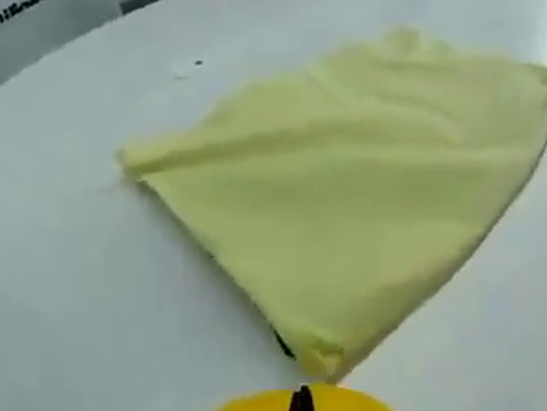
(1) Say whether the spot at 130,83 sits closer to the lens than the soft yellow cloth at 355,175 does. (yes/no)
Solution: no
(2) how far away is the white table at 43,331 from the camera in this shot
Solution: 16.1 centimetres
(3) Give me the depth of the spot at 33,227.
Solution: 22.5 centimetres
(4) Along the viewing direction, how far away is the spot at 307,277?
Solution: 15.7 centimetres
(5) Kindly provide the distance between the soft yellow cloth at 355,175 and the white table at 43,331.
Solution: 20.5 centimetres
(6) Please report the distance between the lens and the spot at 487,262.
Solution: 15.4 centimetres
